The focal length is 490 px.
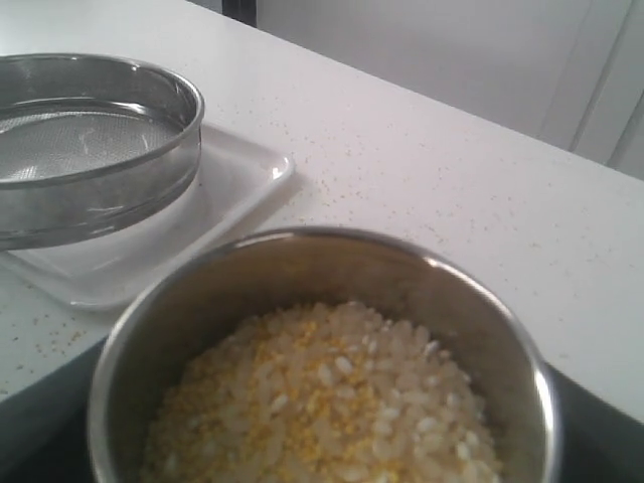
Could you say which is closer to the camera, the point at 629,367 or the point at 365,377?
the point at 365,377

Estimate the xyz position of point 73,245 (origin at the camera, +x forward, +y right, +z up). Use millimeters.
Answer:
(309, -153, -15)

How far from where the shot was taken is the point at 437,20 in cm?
94.8

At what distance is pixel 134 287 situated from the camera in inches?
10.97

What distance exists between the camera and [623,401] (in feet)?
0.816

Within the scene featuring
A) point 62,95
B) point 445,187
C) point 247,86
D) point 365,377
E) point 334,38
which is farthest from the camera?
point 334,38

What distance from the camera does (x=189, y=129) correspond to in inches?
12.94

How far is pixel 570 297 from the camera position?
0.304 meters

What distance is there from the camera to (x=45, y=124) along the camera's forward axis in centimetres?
41.7

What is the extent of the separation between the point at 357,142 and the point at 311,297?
0.349 metres

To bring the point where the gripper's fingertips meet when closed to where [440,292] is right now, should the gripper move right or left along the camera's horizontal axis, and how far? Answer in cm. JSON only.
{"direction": "right", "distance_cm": 2.3}

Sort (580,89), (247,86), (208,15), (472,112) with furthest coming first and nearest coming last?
(472,112), (580,89), (208,15), (247,86)

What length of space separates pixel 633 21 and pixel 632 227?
538 millimetres

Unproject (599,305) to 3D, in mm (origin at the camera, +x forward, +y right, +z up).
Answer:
(300, 167, -51)

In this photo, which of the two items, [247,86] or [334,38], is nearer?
[247,86]

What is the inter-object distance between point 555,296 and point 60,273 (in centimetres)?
29.3

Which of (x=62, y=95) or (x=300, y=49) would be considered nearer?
(x=62, y=95)

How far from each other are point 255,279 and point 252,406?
2.7cm

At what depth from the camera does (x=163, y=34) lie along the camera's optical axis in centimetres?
63.3

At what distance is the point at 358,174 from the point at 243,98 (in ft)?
0.559

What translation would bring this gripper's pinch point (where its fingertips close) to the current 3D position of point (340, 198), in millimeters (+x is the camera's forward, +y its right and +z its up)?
(252, 15, 48)

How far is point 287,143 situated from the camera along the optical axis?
434 millimetres

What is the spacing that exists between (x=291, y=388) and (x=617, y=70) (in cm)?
88.4

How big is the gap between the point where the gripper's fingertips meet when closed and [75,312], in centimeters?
20.2

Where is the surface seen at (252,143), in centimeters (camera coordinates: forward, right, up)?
(40.7, -5.6, 6.3)

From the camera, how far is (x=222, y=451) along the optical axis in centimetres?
6.7

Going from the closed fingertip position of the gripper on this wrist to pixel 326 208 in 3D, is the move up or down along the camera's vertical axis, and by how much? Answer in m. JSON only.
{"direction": "up", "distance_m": 0.040}
